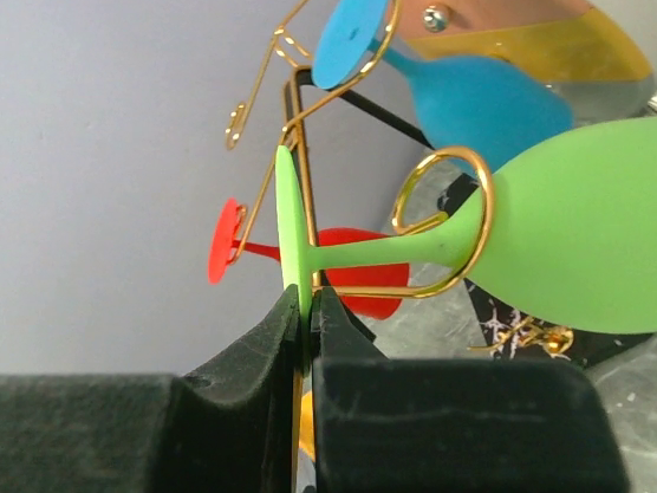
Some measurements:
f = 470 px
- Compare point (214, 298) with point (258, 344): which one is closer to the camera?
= point (258, 344)
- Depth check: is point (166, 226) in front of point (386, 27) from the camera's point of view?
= no
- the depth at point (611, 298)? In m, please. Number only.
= 0.147
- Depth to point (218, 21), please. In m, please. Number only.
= 0.549
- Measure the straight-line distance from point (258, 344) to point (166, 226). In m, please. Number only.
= 0.571
